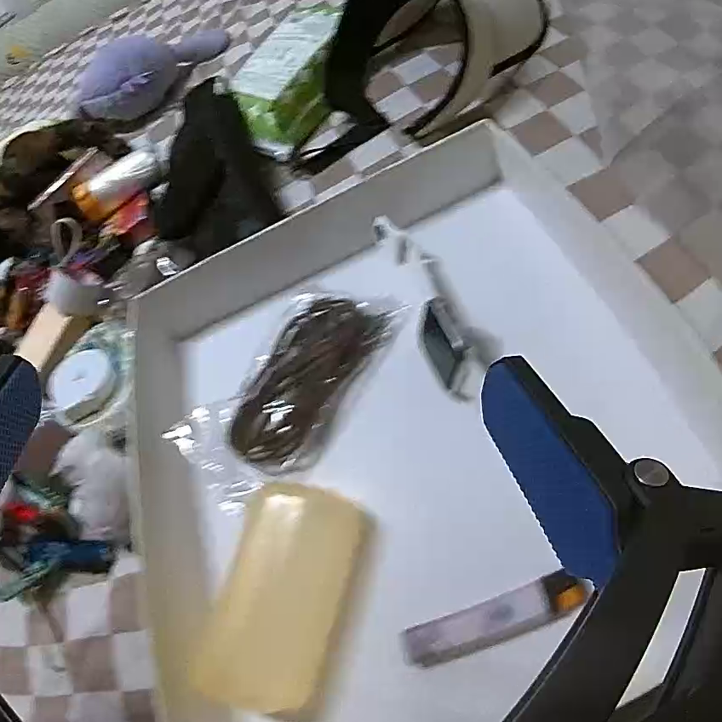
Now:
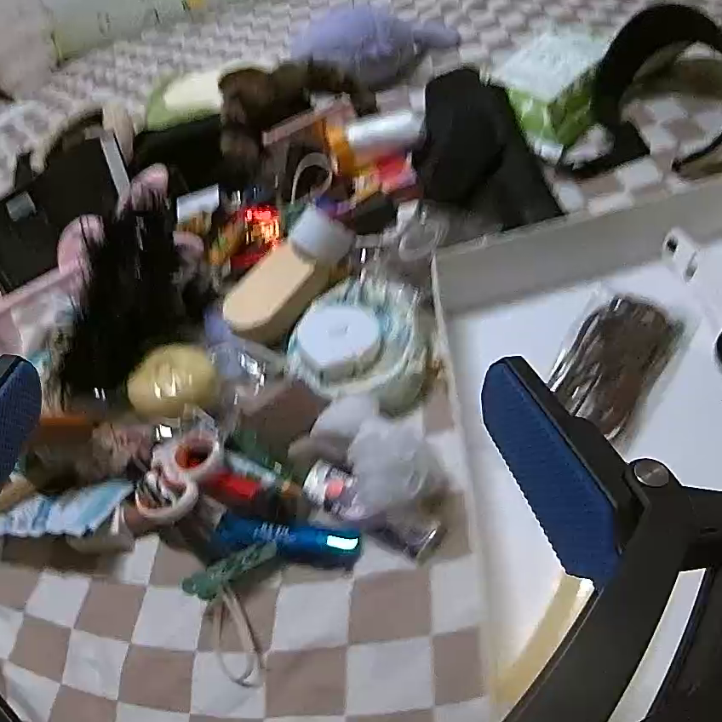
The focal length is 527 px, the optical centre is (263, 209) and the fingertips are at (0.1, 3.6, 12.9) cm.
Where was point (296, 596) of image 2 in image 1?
[79, 597]
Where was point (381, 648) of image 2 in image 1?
[136, 635]
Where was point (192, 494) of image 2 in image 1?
out of view
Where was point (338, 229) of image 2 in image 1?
[87, 280]
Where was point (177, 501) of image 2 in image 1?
out of view
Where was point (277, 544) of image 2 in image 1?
[58, 557]
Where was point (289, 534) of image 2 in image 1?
[67, 548]
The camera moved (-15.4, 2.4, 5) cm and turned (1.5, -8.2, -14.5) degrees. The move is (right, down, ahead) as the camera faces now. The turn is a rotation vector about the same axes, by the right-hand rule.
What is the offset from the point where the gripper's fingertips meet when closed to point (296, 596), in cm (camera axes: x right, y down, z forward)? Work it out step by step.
Match in image 1: (79, 597)
Lens distortion: too large to triangulate
Estimated depth: about 20.9 cm
Right of the camera: about 1.6 cm
Down from the camera: about 19.2 cm
Offset = (right, down, depth) - fingertips = (1.6, 19.2, 20.9) - (0.1, 3.6, 12.9) = (1.5, 15.6, 8.0) cm
Between the fingers? no
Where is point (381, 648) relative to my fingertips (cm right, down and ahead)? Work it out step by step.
Match in image 1: (136, 635)
Lens distortion: too large to triangulate
Estimated depth: about 17.2 cm
Right of the camera: about 5.3 cm
Down from the camera: about 19.9 cm
Offset = (right, down, depth) - fingertips = (5.3, 19.9, 17.2) - (0.1, 3.6, 12.9) = (5.2, 16.3, 4.3) cm
Between the fingers? no
